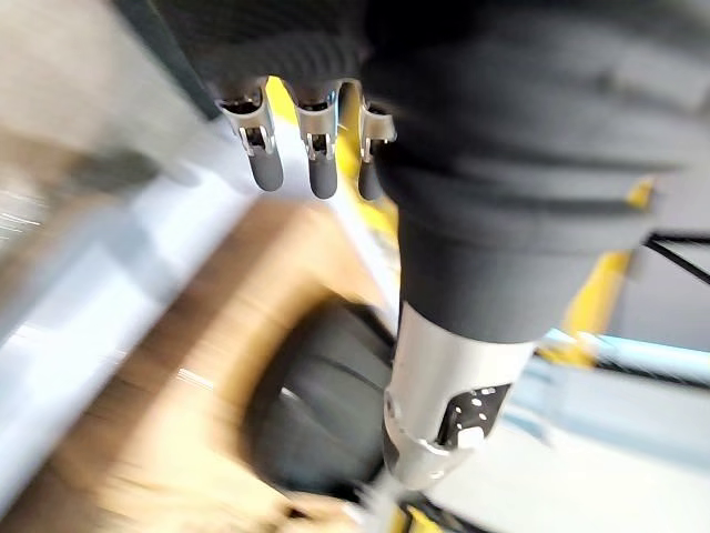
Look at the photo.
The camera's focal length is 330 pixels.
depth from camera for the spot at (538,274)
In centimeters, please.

7.0

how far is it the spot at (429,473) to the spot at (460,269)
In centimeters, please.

11.4

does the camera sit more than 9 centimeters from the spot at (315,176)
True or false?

true

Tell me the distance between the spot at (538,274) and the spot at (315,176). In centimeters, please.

11.9

